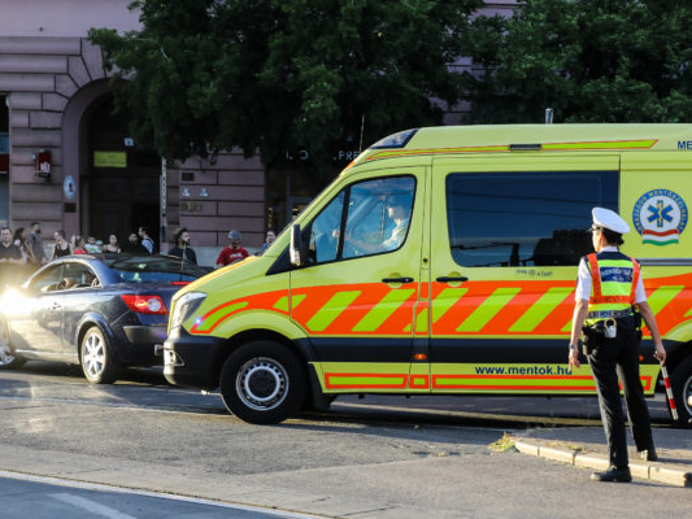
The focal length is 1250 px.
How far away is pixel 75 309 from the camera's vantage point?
13201 mm

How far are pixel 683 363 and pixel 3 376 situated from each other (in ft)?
25.0

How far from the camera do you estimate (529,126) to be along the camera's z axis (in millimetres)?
9783

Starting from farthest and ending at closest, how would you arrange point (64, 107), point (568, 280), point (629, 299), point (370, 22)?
point (64, 107) > point (370, 22) > point (568, 280) > point (629, 299)

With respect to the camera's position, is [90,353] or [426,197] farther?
[90,353]

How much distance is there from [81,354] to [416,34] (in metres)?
11.3

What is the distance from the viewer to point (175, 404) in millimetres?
11381

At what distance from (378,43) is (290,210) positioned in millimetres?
7411

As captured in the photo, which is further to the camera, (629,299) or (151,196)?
(151,196)

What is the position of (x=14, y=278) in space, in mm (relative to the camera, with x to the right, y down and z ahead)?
(-5337, 304, 20063)

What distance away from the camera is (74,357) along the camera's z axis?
43.9 feet

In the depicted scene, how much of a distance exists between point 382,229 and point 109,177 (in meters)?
22.6

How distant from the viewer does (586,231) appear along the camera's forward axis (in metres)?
9.55

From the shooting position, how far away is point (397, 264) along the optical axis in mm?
9654

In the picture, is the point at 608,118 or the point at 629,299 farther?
the point at 608,118

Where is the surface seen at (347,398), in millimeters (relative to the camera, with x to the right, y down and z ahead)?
(13, 1362, 12181)

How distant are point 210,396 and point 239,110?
11.7 metres

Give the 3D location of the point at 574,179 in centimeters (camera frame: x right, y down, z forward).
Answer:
(176, -61, 962)

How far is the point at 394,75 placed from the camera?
885 inches

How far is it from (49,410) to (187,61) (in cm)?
1339

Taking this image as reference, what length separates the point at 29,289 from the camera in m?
14.2

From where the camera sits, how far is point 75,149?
30049mm

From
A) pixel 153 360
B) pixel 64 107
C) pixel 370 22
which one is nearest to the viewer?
pixel 153 360
